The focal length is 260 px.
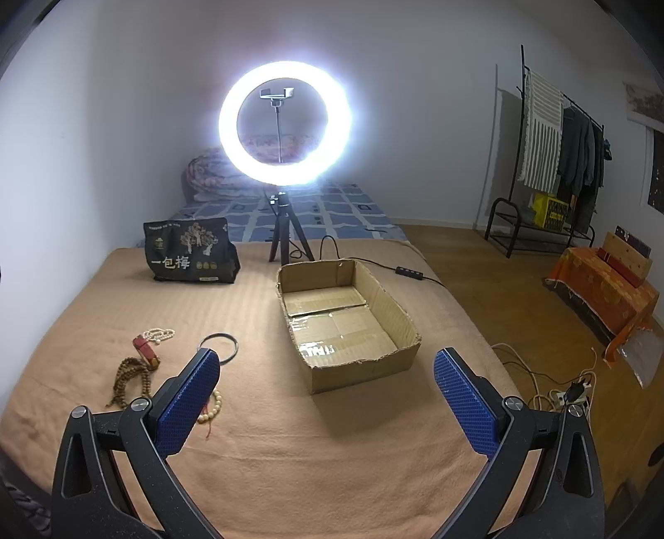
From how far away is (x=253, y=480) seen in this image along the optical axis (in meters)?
0.213

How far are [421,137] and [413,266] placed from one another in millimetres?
1430

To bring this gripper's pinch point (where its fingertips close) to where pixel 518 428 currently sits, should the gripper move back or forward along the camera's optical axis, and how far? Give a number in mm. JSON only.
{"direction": "back", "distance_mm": 79}

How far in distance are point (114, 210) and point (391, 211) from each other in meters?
1.779

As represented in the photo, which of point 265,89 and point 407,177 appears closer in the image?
point 265,89

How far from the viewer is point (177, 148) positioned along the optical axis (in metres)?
1.020

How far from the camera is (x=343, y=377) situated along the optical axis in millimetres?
315

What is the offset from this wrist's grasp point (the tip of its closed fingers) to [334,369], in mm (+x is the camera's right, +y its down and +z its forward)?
(9, 77, 166)

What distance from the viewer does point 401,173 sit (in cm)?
173.0

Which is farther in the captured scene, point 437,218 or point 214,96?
point 437,218

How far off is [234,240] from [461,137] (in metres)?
1.844

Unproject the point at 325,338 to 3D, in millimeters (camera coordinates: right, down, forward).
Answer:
(-2, 104, 412)

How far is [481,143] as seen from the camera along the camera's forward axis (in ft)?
5.256

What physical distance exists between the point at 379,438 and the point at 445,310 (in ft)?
1.065

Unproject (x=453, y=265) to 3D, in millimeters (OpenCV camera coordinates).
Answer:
(759, -63, 1400)

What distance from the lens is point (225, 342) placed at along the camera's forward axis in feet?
1.311

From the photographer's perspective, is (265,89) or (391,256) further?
(391,256)

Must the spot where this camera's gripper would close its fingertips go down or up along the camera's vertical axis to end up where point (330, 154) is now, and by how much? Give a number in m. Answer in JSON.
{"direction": "up", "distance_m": 0.271}

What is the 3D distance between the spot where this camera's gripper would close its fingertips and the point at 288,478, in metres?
0.218

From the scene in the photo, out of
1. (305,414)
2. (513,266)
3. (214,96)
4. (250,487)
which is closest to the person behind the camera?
(250,487)

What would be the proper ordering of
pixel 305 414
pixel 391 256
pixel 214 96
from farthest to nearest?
pixel 214 96 > pixel 391 256 > pixel 305 414

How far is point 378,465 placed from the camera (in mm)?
236

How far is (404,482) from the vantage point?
21.4 cm

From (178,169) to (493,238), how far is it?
2.231 metres

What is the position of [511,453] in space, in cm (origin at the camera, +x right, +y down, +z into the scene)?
(5.0, 4.8, 4.2)

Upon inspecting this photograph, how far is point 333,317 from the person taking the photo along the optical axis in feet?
1.517

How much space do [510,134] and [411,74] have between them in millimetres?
1048
